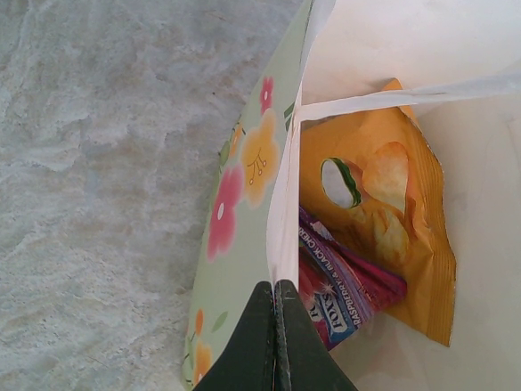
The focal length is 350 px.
### What's the forward offset of the orange-yellow packet located at <372, 173> from the fingertips along the tool axis?
A. 87 millimetres B. 125 millimetres
B

### Fingertips to the paper bag located at <432, 26>: how far?
A. 75 millimetres B. 149 millimetres C. 106 millimetres
B

### Tell me the sideways offset of the orange-yellow packet located at <372, 173> relative to the end effector.
A. 62 millimetres to the left B. 62 millimetres to the right
B

